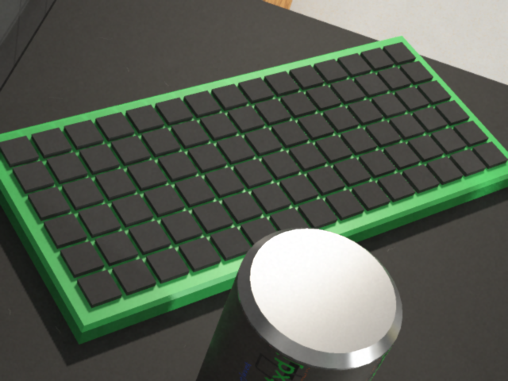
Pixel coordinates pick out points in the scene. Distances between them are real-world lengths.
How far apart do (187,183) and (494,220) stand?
191mm

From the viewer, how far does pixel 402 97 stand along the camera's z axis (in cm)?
65.6

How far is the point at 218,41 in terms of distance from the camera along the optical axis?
67.5cm

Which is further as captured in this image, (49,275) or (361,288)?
(49,275)

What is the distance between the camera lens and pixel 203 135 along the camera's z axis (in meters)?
0.591

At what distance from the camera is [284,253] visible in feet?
1.340

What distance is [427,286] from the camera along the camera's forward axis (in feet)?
1.904

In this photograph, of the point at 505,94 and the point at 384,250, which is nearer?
the point at 384,250

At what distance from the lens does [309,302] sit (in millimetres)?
396

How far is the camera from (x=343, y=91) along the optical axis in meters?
0.646

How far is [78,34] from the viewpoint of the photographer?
2.123ft

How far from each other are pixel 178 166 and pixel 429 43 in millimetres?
1424

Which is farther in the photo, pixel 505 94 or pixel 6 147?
pixel 505 94

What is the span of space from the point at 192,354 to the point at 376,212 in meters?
0.141

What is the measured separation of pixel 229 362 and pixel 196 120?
0.221 m

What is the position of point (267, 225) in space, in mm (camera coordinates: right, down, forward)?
(7, 18, 559)

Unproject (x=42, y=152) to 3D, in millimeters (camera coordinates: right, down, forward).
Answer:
(-111, -20, 554)
